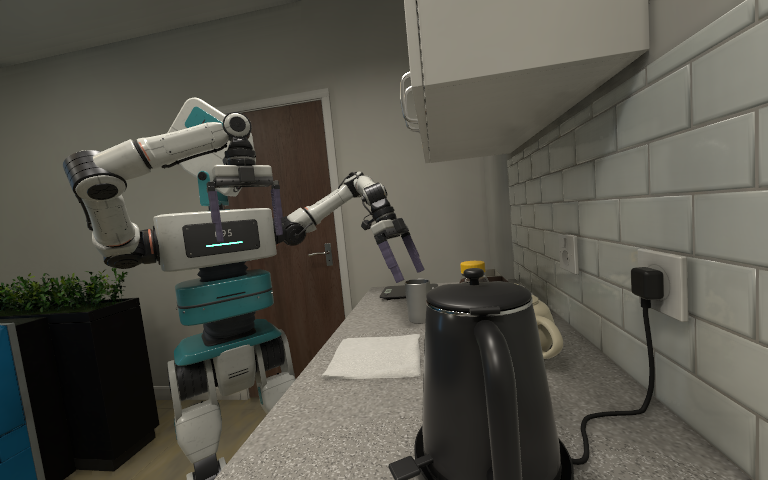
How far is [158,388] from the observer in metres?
2.359

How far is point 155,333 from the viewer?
7.652ft

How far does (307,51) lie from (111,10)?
1169mm

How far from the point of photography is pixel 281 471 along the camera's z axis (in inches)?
15.93

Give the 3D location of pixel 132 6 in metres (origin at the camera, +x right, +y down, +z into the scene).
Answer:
(-1.492, -1.385, 1.844)

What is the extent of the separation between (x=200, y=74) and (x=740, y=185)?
102.30 inches

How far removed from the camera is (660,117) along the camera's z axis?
0.416 meters

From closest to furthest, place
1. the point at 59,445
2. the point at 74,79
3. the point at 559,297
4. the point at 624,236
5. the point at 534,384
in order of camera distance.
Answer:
the point at 534,384
the point at 624,236
the point at 559,297
the point at 59,445
the point at 74,79

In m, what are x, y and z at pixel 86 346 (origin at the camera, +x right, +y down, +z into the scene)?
(-1.544, 0.553, 1.614)

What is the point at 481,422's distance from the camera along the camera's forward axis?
309 millimetres

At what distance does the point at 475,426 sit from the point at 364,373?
357 millimetres

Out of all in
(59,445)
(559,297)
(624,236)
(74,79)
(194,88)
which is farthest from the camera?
(74,79)

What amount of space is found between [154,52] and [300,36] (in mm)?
1053

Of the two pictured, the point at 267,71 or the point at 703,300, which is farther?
the point at 267,71

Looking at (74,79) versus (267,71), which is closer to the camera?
(267,71)

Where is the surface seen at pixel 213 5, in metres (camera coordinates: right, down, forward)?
(-1.042, -1.433, 1.900)

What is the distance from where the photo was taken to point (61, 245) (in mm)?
2393

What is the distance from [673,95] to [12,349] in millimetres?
2512

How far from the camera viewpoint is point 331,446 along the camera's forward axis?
441mm

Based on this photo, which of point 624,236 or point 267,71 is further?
point 267,71

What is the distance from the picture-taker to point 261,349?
1136mm

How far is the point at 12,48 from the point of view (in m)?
2.121

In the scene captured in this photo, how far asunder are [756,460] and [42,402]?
2.549m
